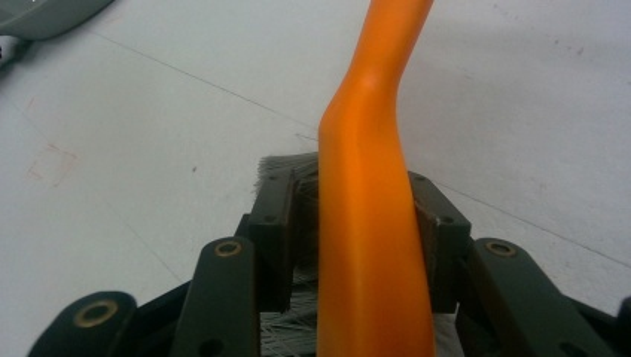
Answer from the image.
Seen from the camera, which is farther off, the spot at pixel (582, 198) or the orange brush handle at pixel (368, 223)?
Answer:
spot at pixel (582, 198)
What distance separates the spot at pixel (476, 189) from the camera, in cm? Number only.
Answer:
11.8
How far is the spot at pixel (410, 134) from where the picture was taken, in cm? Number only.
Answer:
13.6
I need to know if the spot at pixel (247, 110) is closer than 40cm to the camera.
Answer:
yep
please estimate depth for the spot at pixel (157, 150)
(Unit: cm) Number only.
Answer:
18.9
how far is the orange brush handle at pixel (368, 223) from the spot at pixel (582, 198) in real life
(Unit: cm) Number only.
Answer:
8.0
